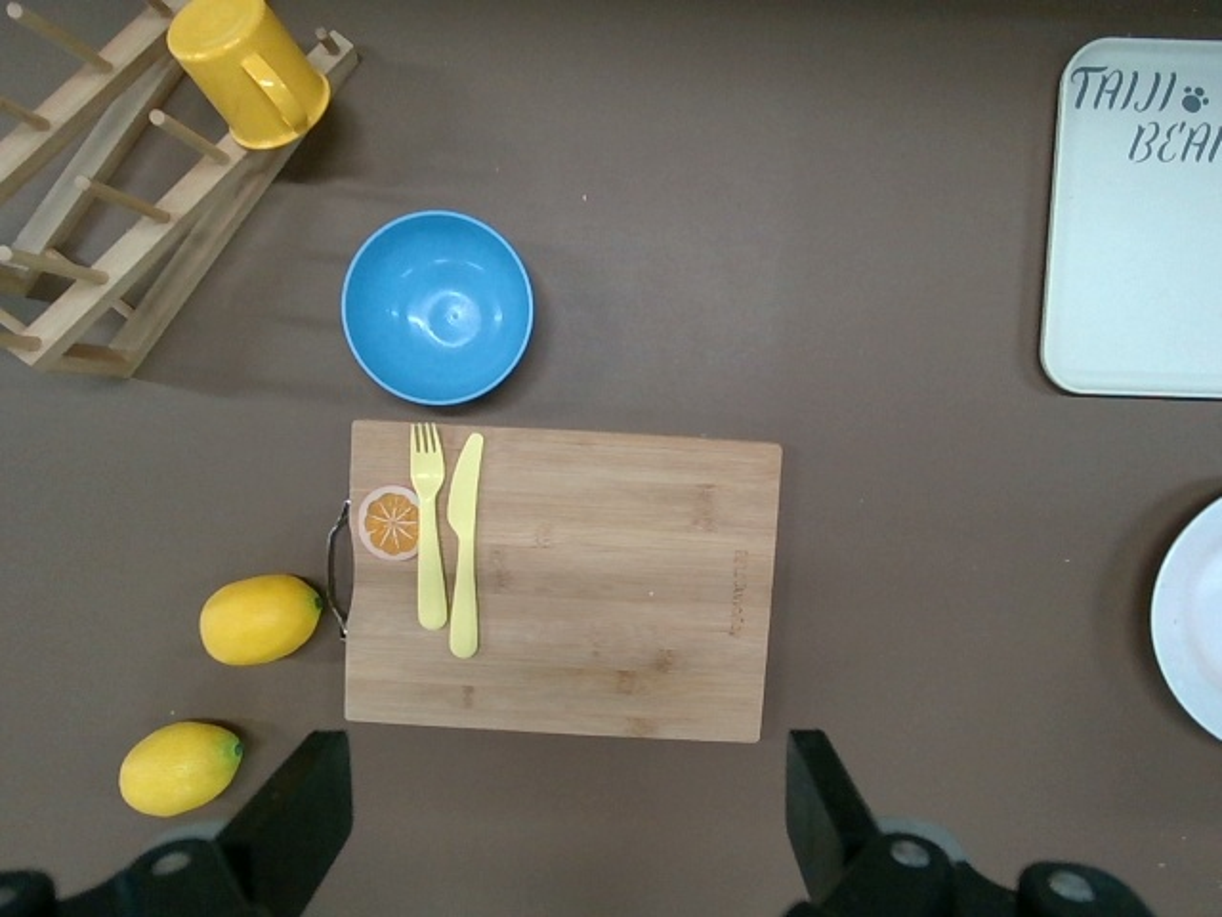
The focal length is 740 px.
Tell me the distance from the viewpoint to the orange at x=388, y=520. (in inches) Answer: About 22.2 inches
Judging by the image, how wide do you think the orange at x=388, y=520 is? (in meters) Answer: About 0.046 meters
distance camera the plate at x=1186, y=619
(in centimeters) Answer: About 57.2 centimeters
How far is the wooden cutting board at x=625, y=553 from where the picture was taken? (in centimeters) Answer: About 57.1 centimeters
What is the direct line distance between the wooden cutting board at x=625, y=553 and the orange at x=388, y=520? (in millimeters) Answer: About 183 millimeters
